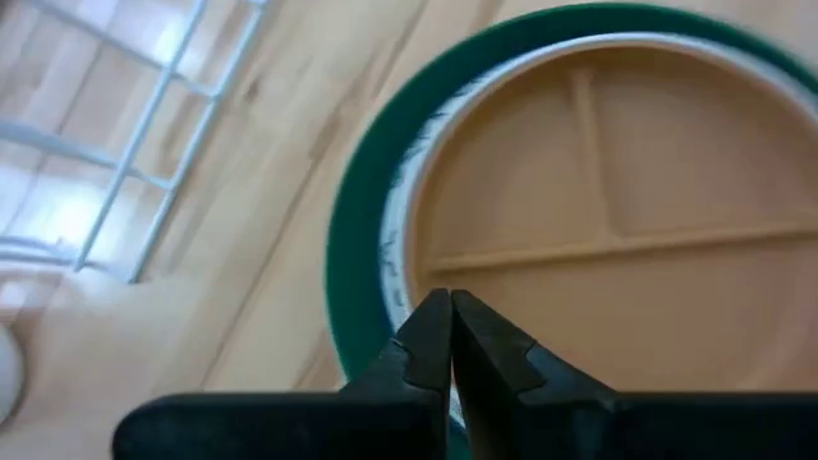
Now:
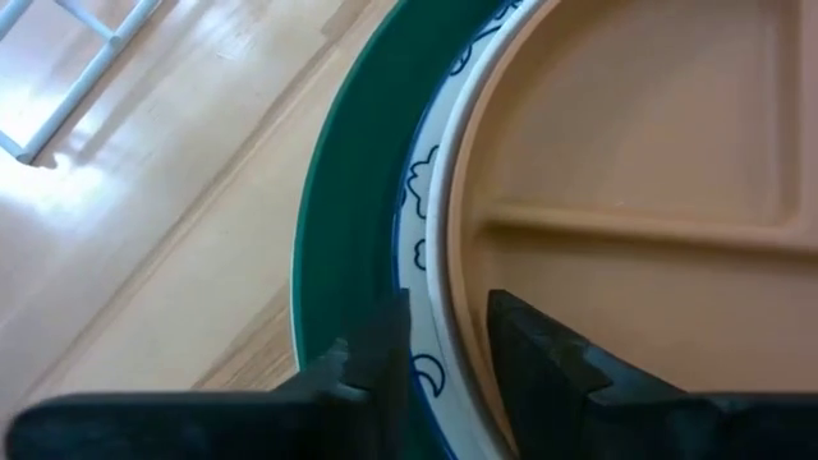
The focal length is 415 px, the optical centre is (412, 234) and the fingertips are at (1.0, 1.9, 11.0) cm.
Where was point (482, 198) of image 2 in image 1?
[426, 258]
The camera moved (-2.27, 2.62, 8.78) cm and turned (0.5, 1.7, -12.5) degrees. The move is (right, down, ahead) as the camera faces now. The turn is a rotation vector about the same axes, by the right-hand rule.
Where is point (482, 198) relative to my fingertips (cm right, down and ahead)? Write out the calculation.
Same point in image 1: (426, 258)
Lens distortion: small
Corrected for the turn = (426, 258) rotated by (-0.5, -1.7, 12.5) degrees = (408, 263)
Disparity in x = 408 - 482 = -74 px
Pixels from centre = 408 - 412 = -4 px
Depth = (focal length * move right - pixels from centre * move ahead) / disparity = (415 * (-2.27) - (-4) * 8.78) / (-74) = (-942.05 - (-35.12)) / (-74) = -906.93 / (-74) = 12.3 cm
Right of the camera = (x - centre x) * depth / focal length = (482 - 412) * 12.3 / 415 = 2.1 cm
Down from the camera = (y - centre y) * depth / focal length = (198 - 234) * 12.3 / 415 = -1.1 cm
Offset = (right, down, depth) - fingertips = (2.1, -1.1, 12.3) - (1.0, 1.9, 11.0) = (1.1, -3.0, 1.3) cm
Between the fingers? no
